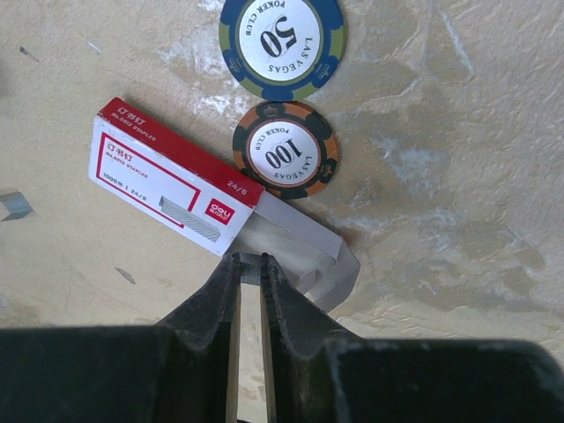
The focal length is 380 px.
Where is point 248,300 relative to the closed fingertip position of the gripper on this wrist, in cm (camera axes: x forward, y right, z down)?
(5.7, -0.6, 2.0)

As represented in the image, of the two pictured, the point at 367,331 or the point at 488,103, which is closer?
the point at 488,103

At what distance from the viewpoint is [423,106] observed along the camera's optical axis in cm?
12.4

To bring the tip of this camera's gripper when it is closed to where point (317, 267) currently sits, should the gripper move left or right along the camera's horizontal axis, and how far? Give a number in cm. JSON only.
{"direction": "right", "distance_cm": 2.8}

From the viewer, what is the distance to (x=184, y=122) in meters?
0.149

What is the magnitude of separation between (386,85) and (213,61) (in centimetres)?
5.8

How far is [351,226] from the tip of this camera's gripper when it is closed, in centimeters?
4.7

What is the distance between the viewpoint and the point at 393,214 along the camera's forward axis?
0.492 ft

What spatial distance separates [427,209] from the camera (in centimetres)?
14.5

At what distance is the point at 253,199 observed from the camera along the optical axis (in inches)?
5.69

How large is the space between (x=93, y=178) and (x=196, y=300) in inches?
3.67

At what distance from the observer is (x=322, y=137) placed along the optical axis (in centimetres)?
13.5

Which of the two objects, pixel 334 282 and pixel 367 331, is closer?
pixel 334 282

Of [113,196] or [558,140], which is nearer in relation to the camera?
[558,140]

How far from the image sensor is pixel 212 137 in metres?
0.150

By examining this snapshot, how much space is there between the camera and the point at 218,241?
0.160 meters

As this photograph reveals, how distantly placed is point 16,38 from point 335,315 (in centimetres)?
18.6

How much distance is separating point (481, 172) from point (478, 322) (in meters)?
0.076

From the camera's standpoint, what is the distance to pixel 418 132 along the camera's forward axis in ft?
0.425

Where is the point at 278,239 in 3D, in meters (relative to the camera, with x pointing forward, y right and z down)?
(0.167, -0.002, 0.012)

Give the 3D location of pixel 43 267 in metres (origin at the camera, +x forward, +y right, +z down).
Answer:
(0.238, -0.156, 0.037)

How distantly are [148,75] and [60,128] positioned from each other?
2.28 inches

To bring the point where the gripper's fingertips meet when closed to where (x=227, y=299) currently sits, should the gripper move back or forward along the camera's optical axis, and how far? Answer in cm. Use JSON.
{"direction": "back", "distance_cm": 5.0}

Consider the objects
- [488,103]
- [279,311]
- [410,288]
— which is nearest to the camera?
[279,311]

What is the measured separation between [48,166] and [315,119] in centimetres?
13.8

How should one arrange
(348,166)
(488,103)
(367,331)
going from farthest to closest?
(367,331), (348,166), (488,103)

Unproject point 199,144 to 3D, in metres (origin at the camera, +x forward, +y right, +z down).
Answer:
(0.153, -0.033, -0.027)
